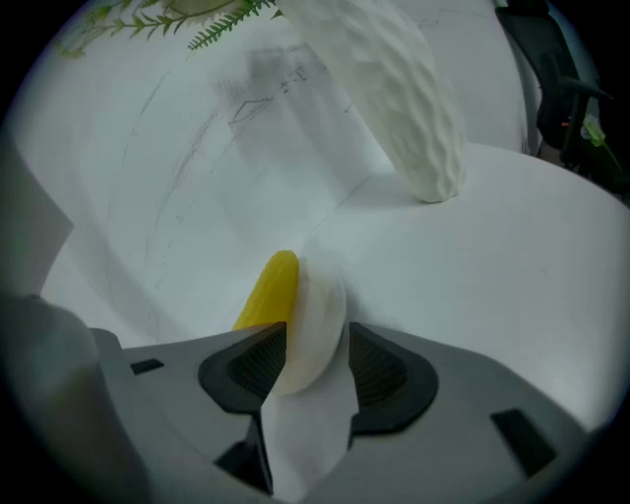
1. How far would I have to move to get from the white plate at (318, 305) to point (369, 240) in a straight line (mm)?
around 88 millimeters
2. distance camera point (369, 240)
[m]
around 0.155 meters
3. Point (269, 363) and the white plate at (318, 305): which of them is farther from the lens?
the white plate at (318, 305)
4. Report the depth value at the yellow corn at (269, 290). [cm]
around 15.5 centimeters
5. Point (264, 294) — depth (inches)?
around 6.0 inches
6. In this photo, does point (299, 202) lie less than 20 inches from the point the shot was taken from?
yep
